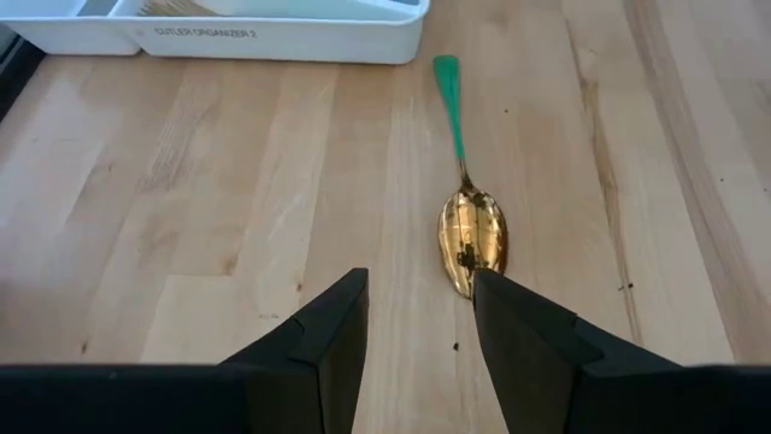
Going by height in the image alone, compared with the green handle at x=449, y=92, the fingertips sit lower.
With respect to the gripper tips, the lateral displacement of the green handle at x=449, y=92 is 0.036m to the right.
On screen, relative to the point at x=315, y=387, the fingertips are higher.
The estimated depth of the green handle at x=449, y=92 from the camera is 0.297m.
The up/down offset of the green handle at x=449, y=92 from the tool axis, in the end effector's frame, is 0.046m up.
